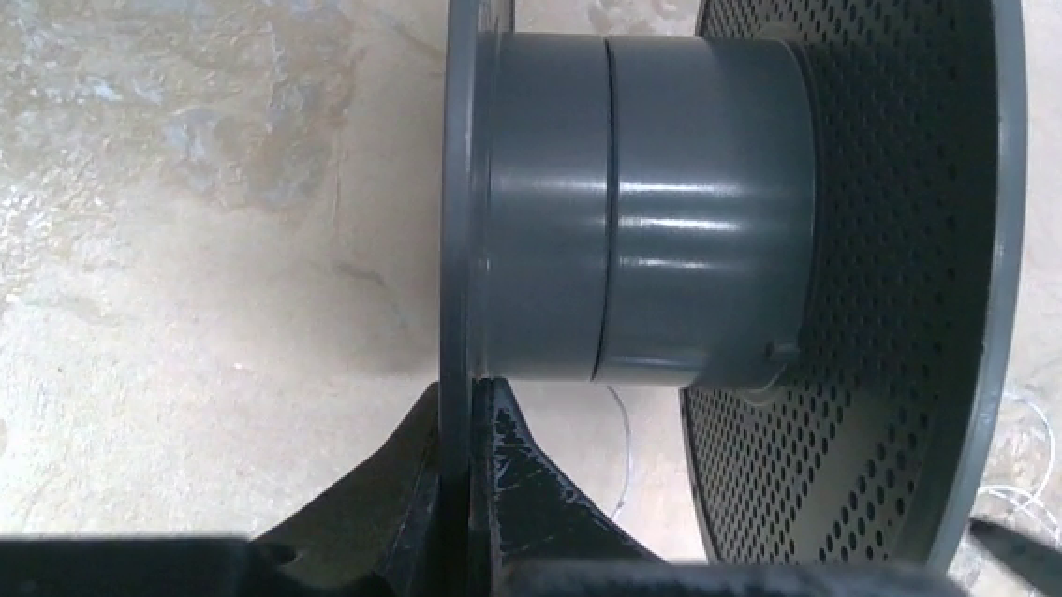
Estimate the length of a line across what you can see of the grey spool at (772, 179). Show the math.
Real span ~ 6.7 cm
Endpoints: (445, 174), (1023, 184)
Span in the image = sqrt((1023 - 445)**2 + (184 - 174)**2) = 578 px
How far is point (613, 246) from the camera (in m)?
0.14
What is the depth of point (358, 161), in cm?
26.7
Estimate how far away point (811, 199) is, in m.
0.14
